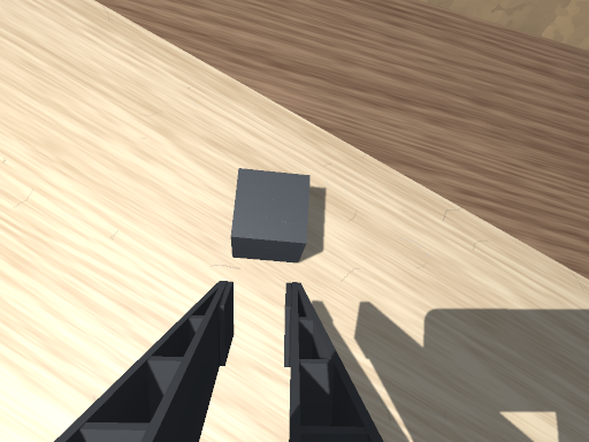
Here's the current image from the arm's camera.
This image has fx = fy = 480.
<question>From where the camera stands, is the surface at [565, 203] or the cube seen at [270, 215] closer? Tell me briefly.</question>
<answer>The cube seen at [270, 215] is in front.</answer>
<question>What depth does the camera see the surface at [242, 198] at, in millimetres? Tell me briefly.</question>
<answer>Looks like 247 mm.</answer>
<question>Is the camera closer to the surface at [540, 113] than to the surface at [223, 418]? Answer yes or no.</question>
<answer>No</answer>
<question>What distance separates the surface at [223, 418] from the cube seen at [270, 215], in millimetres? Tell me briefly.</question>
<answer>About 107 mm.</answer>
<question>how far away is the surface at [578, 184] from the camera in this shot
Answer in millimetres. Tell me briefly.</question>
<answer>Around 319 mm.</answer>
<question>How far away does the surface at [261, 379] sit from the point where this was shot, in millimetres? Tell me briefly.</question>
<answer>I'd say 254 mm.</answer>
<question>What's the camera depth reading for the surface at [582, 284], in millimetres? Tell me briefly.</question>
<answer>I'd estimate 292 mm.</answer>
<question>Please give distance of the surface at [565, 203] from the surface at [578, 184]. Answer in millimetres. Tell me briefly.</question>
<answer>My estimate is 18 mm.</answer>
